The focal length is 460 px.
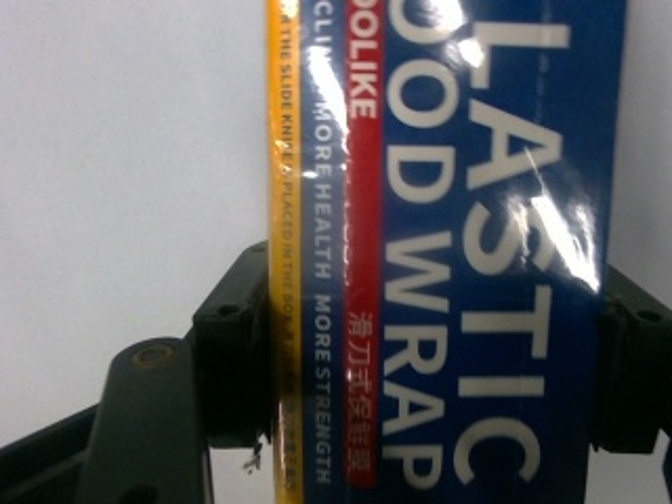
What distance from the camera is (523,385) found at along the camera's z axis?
62mm

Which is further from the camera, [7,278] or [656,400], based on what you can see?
[7,278]

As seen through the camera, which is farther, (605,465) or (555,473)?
(605,465)

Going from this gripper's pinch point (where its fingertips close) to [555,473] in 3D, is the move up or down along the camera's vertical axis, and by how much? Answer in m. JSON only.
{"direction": "down", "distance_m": 0.026}

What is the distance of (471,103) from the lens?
0.185ft

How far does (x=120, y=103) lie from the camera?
4.87 inches

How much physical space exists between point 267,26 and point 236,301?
3.8cm

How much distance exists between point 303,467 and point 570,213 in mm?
51

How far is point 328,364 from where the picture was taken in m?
0.063

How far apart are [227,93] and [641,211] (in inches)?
4.44

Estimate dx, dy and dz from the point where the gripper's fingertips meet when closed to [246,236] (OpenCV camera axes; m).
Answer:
(-0.041, -0.011, 0.015)

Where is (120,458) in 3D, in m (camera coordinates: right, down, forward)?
(-0.022, 0.021, 0.048)

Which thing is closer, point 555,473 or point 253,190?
point 555,473

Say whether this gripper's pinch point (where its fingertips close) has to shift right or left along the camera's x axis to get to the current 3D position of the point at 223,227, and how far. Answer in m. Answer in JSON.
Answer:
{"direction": "left", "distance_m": 0.047}

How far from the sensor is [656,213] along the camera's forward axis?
114 mm

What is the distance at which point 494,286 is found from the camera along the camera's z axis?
0.060 m

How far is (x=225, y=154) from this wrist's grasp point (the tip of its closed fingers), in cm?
5.7

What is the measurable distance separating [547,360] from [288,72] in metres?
0.052

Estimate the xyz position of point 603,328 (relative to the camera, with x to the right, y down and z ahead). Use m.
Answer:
(0.039, 0.011, 0.064)

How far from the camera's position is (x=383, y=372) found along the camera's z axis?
62 mm

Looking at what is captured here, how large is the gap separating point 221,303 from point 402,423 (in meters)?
0.032

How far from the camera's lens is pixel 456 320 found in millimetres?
61

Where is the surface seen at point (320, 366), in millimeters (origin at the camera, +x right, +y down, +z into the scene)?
(-2, 16, 63)

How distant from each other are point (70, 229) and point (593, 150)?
13.0 centimetres

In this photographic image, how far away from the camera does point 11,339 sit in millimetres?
139
